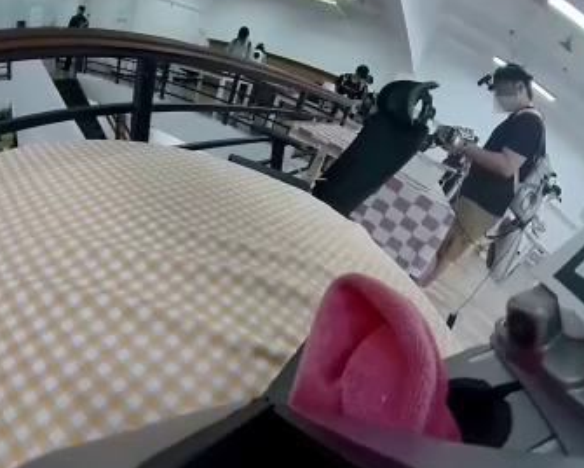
Need to know how much deeper point column 161, row 117 is than point column 149, row 159. -> 3197 mm.
How much distance lies between point column 149, row 159 and point column 161, row 117, point to point? -> 3989 mm.
What distance is point column 136, row 364 from the camera at? -> 174 mm.
What's the distance to point column 365, row 208 from the camera position? -> 1481 mm.
